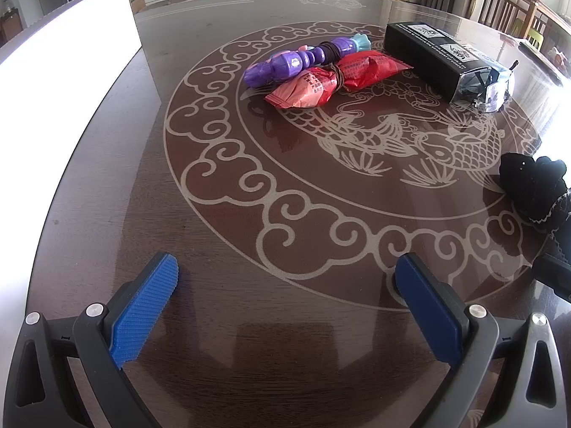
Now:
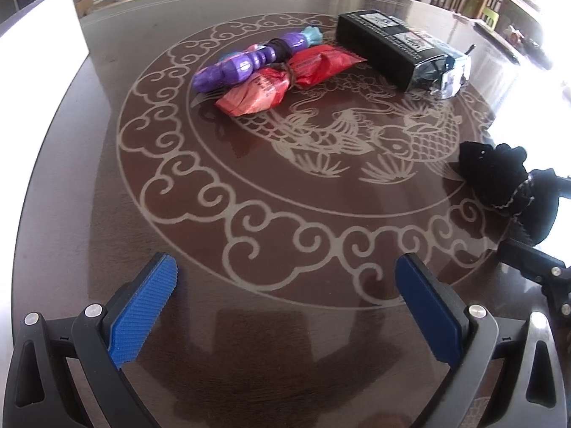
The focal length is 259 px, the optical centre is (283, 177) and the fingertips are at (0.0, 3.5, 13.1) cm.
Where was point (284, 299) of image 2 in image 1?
[313, 290]
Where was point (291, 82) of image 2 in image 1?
[339, 83]
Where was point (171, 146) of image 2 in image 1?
[217, 133]
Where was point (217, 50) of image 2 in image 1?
[269, 50]
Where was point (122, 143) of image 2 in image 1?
[170, 127]
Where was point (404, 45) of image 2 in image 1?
[449, 55]
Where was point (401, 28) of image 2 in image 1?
[446, 40]
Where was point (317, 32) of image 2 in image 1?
[366, 39]
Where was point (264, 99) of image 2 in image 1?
[312, 95]
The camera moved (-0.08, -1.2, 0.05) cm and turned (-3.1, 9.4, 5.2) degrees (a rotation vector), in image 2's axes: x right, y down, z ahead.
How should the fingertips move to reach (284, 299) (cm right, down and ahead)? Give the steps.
Same point in image 1: (313, 290)
Lens distortion: too large to triangulate
Depth by eye ~ 10.7 cm
Right of the camera ~ 0.0 cm
Down from the camera ~ 5.4 cm
From the fingertips = (right, down, depth) - fingertips = (0.0, 5.4, 10.7) - (0.0, 3.5, 13.1) = (0.0, 1.9, -2.4) cm
If I closed now, would that point be between the fingertips? maybe
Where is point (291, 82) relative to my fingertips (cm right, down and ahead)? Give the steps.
Same point in image 1: (339, 83)
Lens distortion: too large to triangulate
Depth by eye ~ 16.5 cm
Right of the camera ~ 0.5 cm
Down from the camera ~ -6.4 cm
From the fingertips = (right, down, depth) - fingertips = (0.5, -6.4, 16.5) - (0.0, 3.5, 13.1) = (0.5, -9.9, 3.4) cm
If I closed now, would that point be between the fingertips? no
